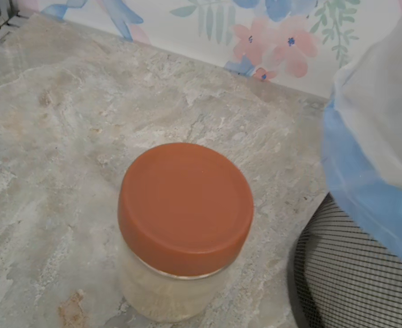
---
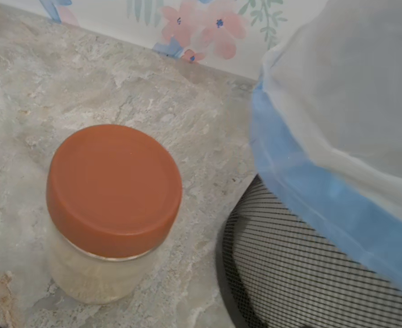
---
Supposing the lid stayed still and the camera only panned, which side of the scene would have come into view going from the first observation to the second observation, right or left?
right
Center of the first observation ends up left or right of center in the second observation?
left
